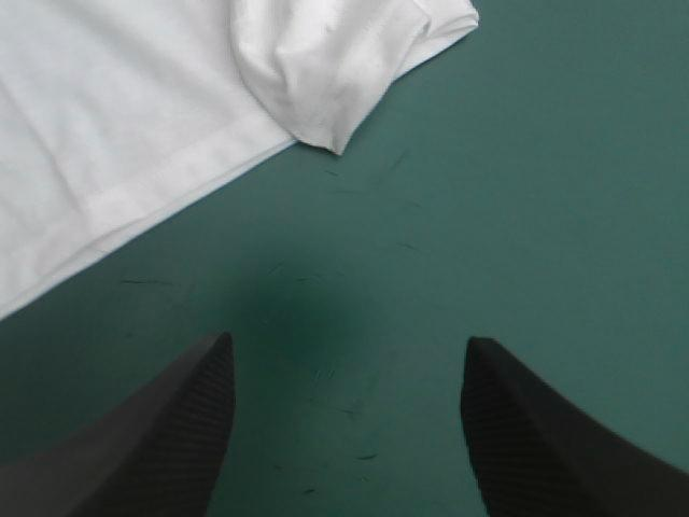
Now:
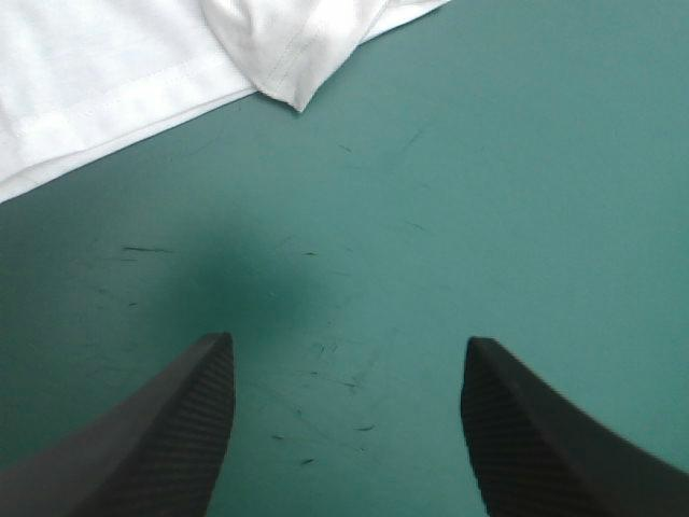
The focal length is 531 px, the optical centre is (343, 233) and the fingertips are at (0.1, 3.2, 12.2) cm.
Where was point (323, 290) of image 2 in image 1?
[324, 317]
